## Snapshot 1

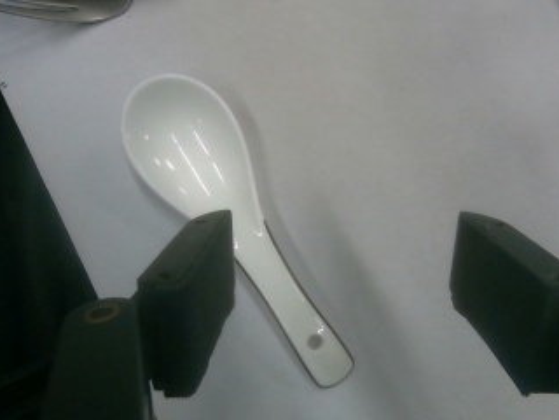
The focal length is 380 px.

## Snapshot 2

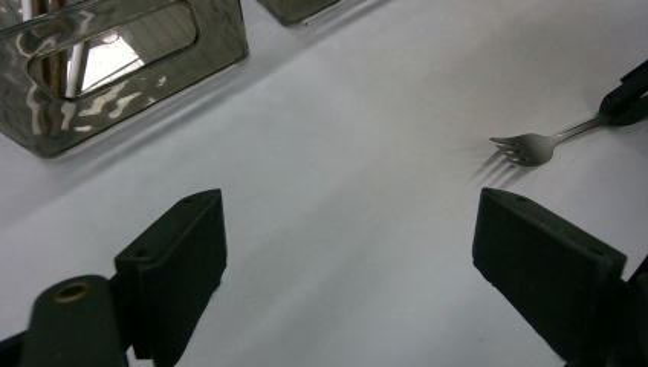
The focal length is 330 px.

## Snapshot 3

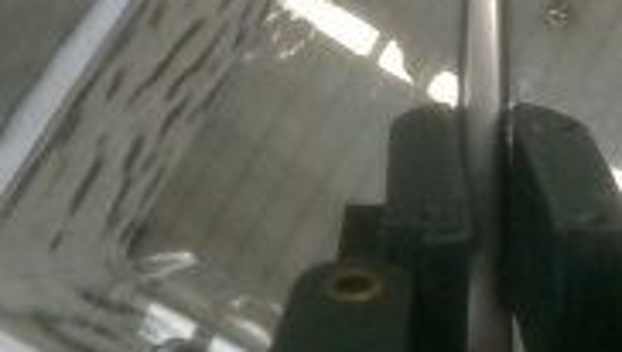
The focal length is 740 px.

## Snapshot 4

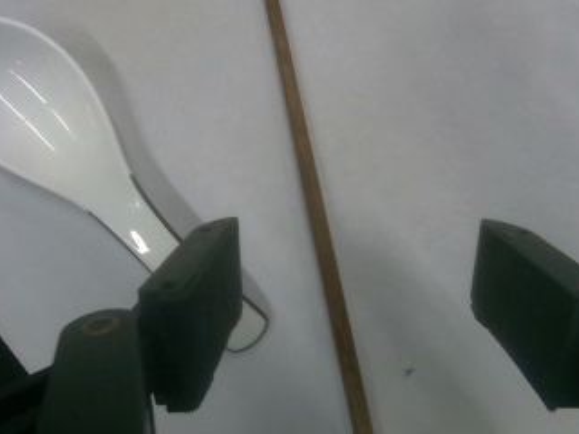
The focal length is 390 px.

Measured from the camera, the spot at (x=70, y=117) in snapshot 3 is 15 cm away.
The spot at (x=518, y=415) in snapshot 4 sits 13 cm from the camera.
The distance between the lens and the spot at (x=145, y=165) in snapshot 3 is 19 cm.
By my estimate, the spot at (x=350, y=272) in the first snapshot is 15 cm from the camera.
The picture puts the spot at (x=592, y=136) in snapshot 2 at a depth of 22 cm.
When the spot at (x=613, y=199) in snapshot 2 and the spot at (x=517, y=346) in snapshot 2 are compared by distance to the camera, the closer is the spot at (x=517, y=346) in snapshot 2.
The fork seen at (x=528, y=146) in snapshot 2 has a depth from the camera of 22 cm.
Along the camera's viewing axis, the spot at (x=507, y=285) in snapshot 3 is 9 cm out.
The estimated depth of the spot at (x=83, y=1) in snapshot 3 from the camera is 22 cm.
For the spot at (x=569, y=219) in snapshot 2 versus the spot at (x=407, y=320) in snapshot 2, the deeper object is the spot at (x=569, y=219) in snapshot 2.
